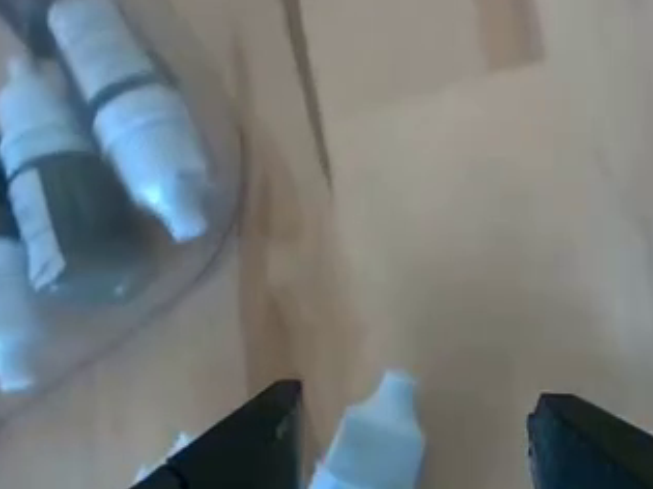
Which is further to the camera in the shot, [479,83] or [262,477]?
[479,83]

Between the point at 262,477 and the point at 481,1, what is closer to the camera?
the point at 262,477

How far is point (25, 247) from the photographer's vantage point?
0.13 meters

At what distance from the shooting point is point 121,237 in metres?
0.13

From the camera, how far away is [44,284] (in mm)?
127

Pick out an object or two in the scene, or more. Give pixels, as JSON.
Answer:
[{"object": "clear tray", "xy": [137, 260]}]

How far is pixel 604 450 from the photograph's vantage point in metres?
0.08

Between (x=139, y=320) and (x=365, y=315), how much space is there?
0.160 feet

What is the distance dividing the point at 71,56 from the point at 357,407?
87 millimetres

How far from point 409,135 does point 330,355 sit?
0.05 meters

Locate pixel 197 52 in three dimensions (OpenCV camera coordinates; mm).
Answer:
(-28, -42, 155)

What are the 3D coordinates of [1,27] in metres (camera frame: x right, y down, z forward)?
(-0.077, -0.051, 0.168)

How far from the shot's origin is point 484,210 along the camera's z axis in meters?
0.13

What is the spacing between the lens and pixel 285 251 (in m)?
0.14

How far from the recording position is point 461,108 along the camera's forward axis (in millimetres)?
138

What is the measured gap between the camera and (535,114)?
134 mm

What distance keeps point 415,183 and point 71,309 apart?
0.245 ft
